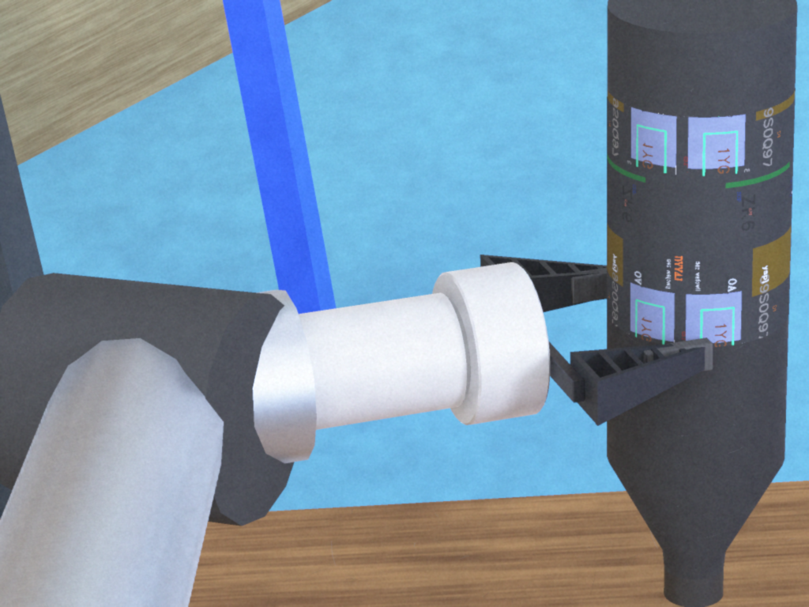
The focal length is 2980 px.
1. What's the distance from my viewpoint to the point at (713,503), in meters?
1.44
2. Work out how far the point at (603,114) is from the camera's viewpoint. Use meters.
3.80
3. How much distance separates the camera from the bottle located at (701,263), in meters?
1.39
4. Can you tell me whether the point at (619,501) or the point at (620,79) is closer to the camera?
point at (620,79)
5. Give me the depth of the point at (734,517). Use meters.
1.46
